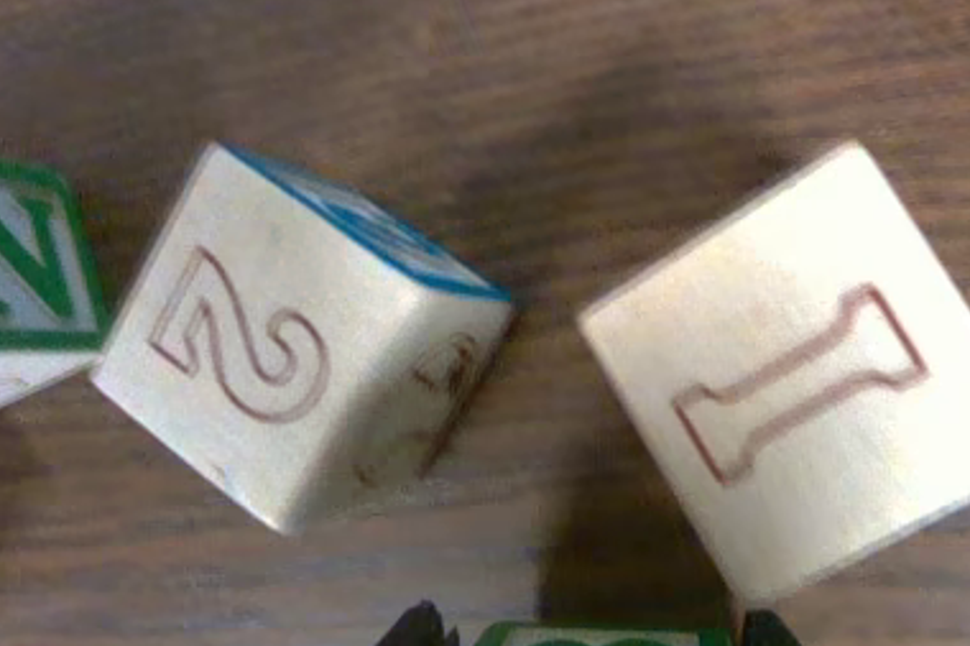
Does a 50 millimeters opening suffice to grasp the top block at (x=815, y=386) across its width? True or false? true
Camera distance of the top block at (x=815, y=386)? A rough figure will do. 7 centimeters
